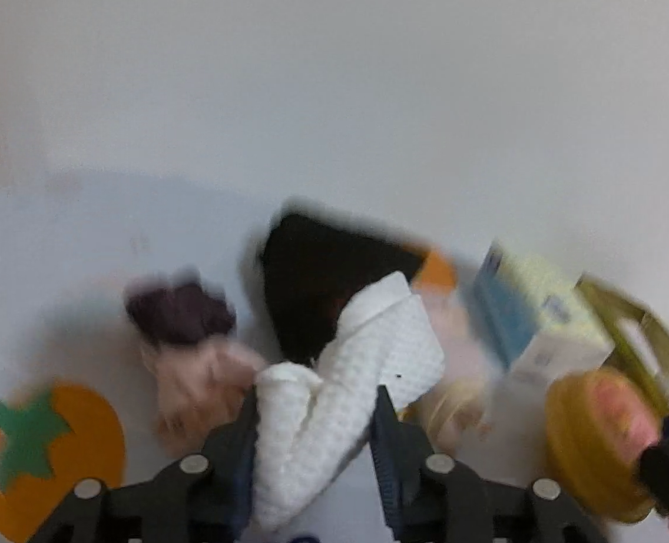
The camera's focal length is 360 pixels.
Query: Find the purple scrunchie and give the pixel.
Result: column 178, row 307
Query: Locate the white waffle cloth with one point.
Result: column 345, row 392
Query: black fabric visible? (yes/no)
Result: Yes
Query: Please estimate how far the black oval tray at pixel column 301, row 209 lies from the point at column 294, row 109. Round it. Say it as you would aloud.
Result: No black oval tray visible
